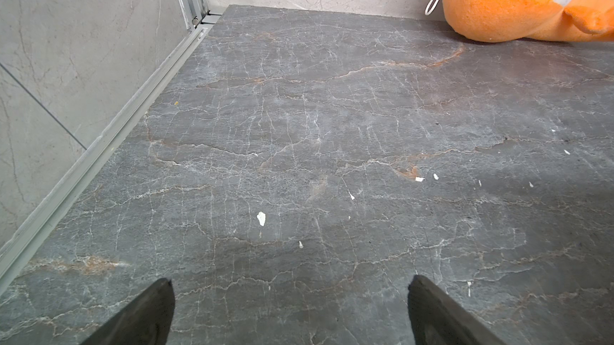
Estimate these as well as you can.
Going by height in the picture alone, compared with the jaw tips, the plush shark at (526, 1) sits higher.
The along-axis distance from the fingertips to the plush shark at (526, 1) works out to 211 mm.
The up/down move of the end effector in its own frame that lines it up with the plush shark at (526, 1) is 114 mm up.
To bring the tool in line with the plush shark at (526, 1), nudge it right.
